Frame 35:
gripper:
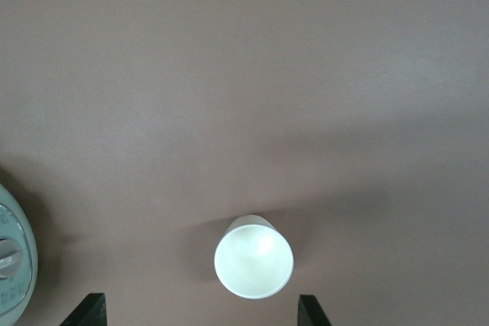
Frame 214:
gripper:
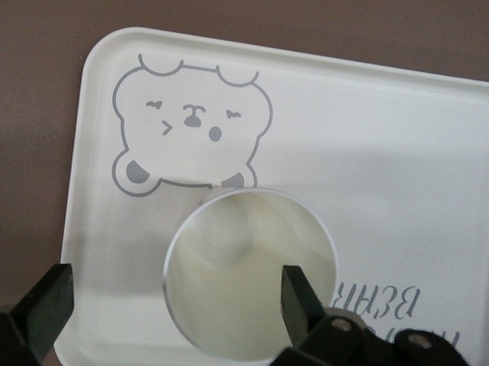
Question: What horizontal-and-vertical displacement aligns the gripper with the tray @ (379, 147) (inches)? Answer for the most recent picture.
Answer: right: 5.3 in / up: 2.3 in

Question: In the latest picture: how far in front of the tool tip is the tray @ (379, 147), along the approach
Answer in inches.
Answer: 3.3 in

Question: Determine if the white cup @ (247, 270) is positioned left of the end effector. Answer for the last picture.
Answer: no

